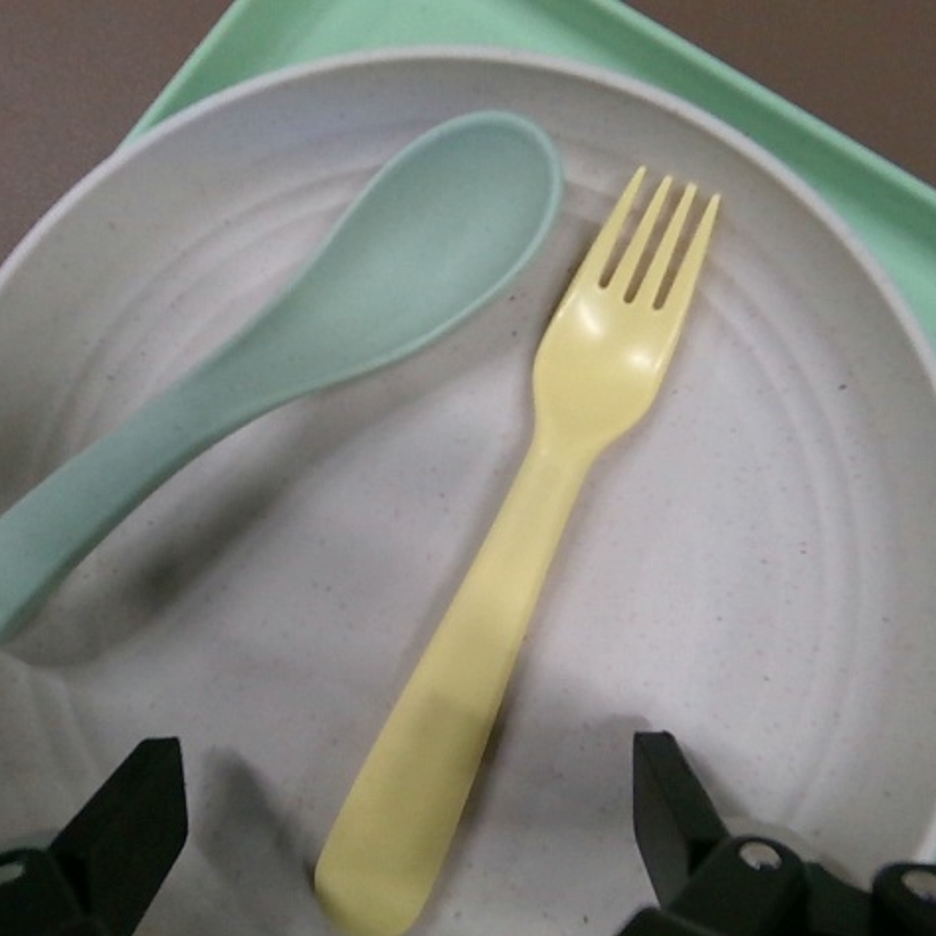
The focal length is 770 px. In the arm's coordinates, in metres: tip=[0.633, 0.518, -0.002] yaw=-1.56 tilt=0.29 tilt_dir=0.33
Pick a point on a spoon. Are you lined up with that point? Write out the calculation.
Spoon: pixel (454, 216)
Spot straight below the gripper: (411, 756)
Offset right in the image ≈ 0.013 m
Offset up in the image ≈ 0.112 m
Image right, in the arm's axes = (cos(yaw), sin(yaw)) = (cos(-1.56), sin(-1.56)) = (0.011, -1.000)
Image up, in the arm's axes = (-sin(yaw), cos(yaw)) = (1.000, 0.011)
Move = offset right · image right + offset up · image up = 0.013 · (0.011, -1.000) + 0.112 · (1.000, 0.011) = (0.112, -0.012) m
Goal = tip + move = (0.633, 0.518) + (0.112, -0.012) = (0.745, 0.506) m
Length of the move = √(0.112² + (-0.012)²) = 0.113 m
Lined up (within 0.02 m)? 0.113 ≥ 0.02, so no
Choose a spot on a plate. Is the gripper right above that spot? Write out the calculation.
Plate: pixel (766, 592)
Spot straight below the gripper: (411, 756)
Offset right in the image ≈ 0.074 m
Offset up in the image ≈ 0.033 m
Image right, in the arm's axes = (cos(yaw), sin(yaw)) = (cos(-1.56), sin(-1.56)) = (0.011, -1.000)
Image up, in the arm's axes = (-sin(yaw), cos(yaw)) = (1.000, 0.011)
Move = offset right · image right + offset up · image up = 0.074 · (0.011, -1.000) + 0.033 · (1.000, 0.011) = (0.034, -0.074) m
Goal = tip + move = (0.633, 0.518) + (0.034, -0.074) = (0.667, 0.444) m
Length of the move = √(0.034² + (-0.074)²) = 0.081 m
Lined up (within 0.02 m)? 0.081 ≥ 0.02, so no
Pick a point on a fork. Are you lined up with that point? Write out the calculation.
Fork: pixel (608, 345)
Spot straight below the gripper: (411, 756)
Offset right in the image ≈ 0.044 m
Offset up in the image ≈ 0.084 m
Image right, in the arm's axes = (cos(yaw), sin(yaw)) = (cos(-1.56), sin(-1.56)) = (0.011, -1.000)
Image up, in the arm's axes = (-sin(yaw), cos(yaw)) = (1.000, 0.011)
Move = offset right · image right + offset up · image up = 0.044 · (0.011, -1.000) + 0.084 · (1.000, 0.011) = (0.084, -0.043) m
Goal = tip + move = (0.633, 0.518) + (0.084, -0.043) = (0.717, 0.475) m
Length of the move = √(0.084² + (-0.043)²) = 0.094 m
Lined up (within 0.02 m)? 0.094 ≥ 0.02, so no
